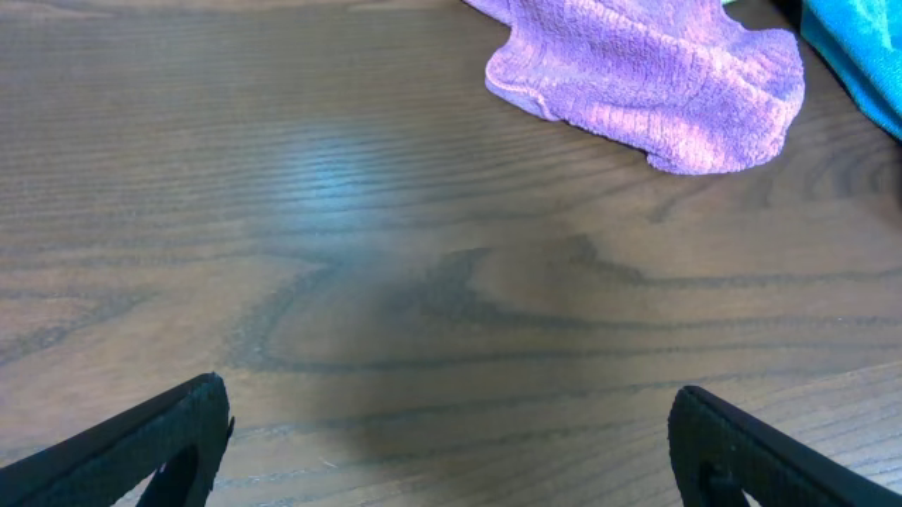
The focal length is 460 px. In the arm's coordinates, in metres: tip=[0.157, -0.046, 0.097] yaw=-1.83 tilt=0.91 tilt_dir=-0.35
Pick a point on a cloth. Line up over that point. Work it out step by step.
Cloth: at (649, 78)
Where the gripper would land: (417, 451)
Offset right in the image ~ 0.118 m
Offset up in the image ~ 0.188 m
Image right, in the arm's axes = (cos(yaw), sin(yaw)) = (cos(-1.83), sin(-1.83)) = (-0.256, -0.967)
Image up, in the arm's axes = (-sin(yaw), cos(yaw)) = (0.967, -0.256)
Move = offset right * image right + offset up * image up = 0.118 * (-0.256, -0.967) + 0.188 * (0.967, -0.256) = (0.152, -0.162) m
Target = tip + move = (0.157, -0.046) + (0.152, -0.162) = (0.309, -0.208) m
Distance to move = sqrt(0.152**2 + (-0.162)**2) = 0.222 m
Lined up before moving (within 0.02 m)? 0.222 >= 0.02, so no
